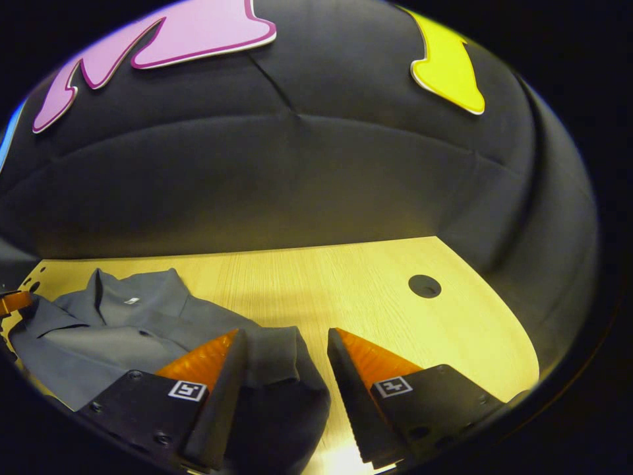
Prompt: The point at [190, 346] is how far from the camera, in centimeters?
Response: 16 cm from the camera.

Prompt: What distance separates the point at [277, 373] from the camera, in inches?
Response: Approximately 5 in.

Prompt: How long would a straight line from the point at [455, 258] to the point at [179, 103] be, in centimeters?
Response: About 48 cm, straight-line.

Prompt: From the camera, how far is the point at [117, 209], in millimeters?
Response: Roughly 196 mm from the viewpoint.

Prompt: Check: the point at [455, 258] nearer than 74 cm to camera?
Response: yes

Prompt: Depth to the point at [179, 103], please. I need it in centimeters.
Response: Looks like 14 cm.

